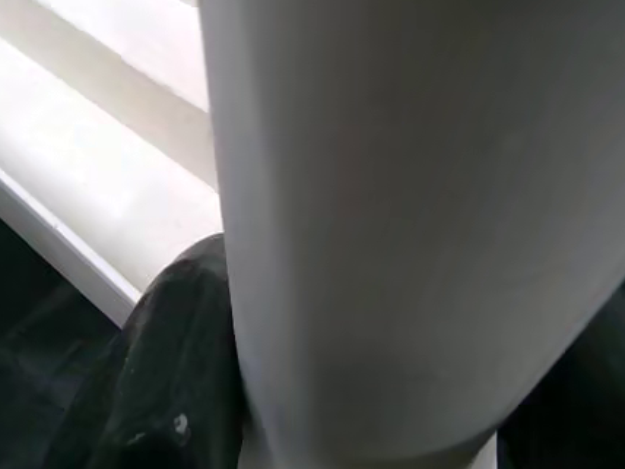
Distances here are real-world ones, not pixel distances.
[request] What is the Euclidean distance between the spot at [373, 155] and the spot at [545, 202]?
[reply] around 1.6cm
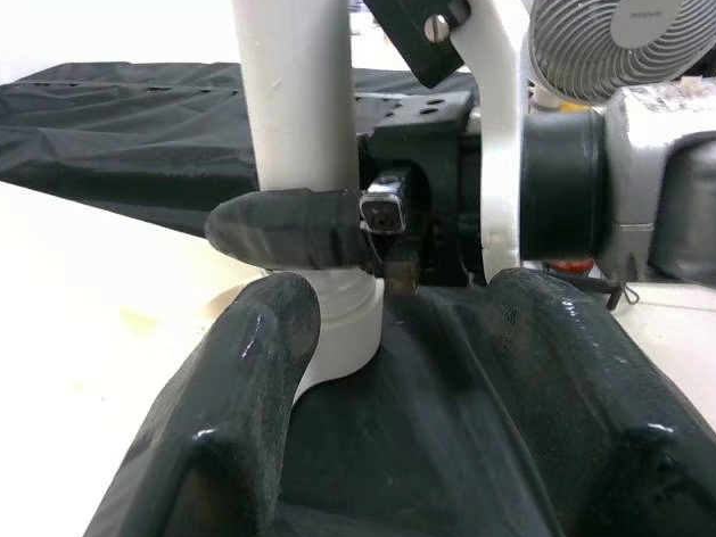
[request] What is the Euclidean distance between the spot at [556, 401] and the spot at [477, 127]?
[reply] around 8.2cm
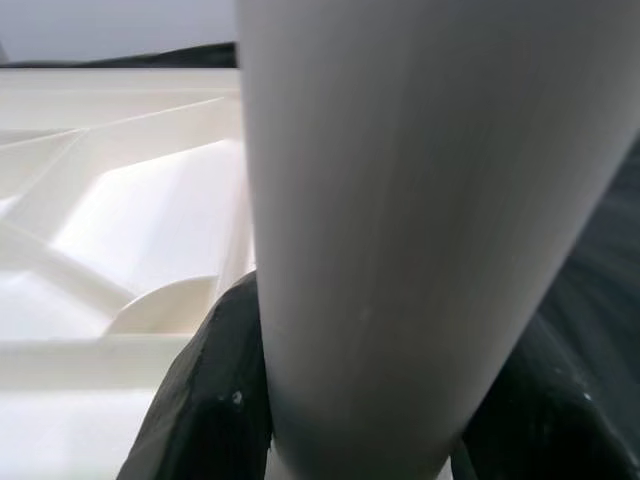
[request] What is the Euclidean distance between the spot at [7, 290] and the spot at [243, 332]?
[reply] around 13.5cm
